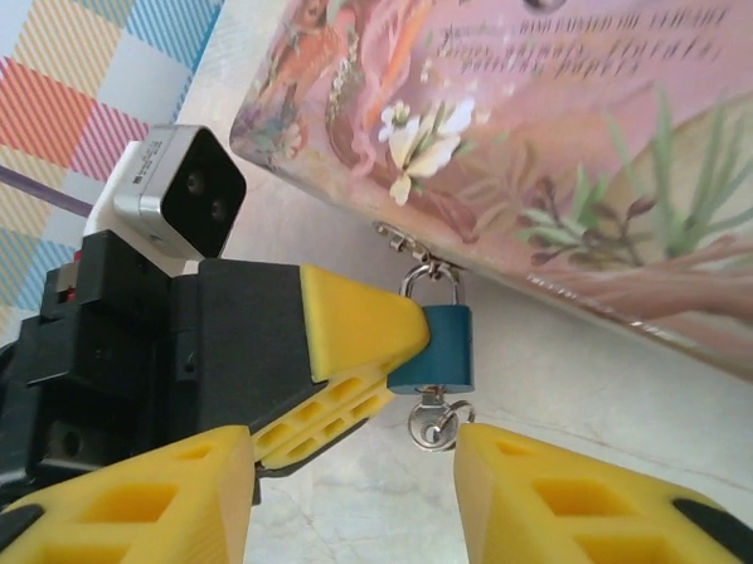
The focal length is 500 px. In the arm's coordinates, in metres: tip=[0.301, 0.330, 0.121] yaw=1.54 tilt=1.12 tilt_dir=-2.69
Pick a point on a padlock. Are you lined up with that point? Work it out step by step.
Padlock: pixel (443, 365)
Spot straight below the gripper: (430, 458)
Error right in the image ≈ -0.007 m (as if seen from straight overhead; perspective puts the point's pixel right of the landing spot)
Error up in the image ≈ 0.026 m
Image right, in the arm's axes = (cos(yaw), sin(yaw)) = (cos(1.54), sin(1.54)) = (0.031, 1.000)
Image up, in the arm's axes = (-sin(yaw), cos(yaw)) = (-1.000, 0.031)
Move = error right * image right + error up * image up = -0.007 * (0.031, 1.000) + 0.026 * (-1.000, 0.031) = (-0.026, -0.006) m
New position = tip + move = (0.301, 0.330) + (-0.026, -0.006) = (0.275, 0.324) m
Length of the move = sqrt((-0.026)^2 + (-0.006)^2) = 0.027 m
Lined up (within 0.02 m)? 0.027 >= 0.02, so no
